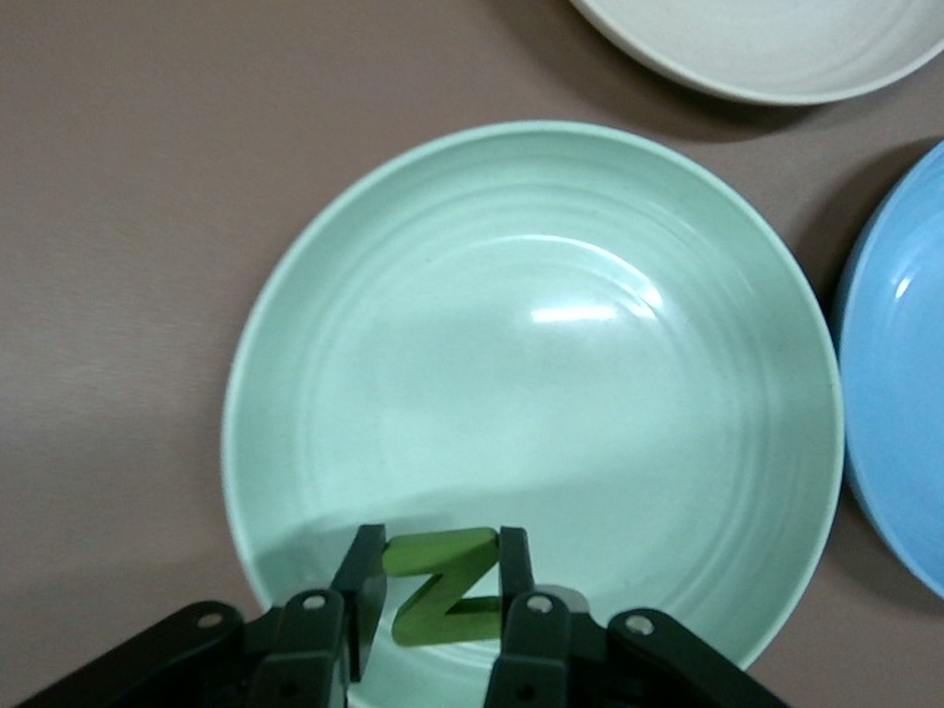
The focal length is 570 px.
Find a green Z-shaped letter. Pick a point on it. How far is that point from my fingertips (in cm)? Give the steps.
Where the fingertips would meet: at (440, 576), depth ≈ 16.4 cm
Green Z-shaped letter: at (440, 587), depth ≈ 15.3 cm
Ahead = object depth − fingertip depth = 15.3 − 16.4 = -1.1 cm
Right of the fingertips ≈ 0.1 cm
Down from the fingertips ≈ -0.1 cm
Straight-line distance = √(ahead² + right² + down²) = √((-1.1)² + 0.1² + (-0.1)²) = 1.1 cm
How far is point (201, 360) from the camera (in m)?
0.19
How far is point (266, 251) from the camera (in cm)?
18.8
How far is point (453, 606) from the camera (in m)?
0.16
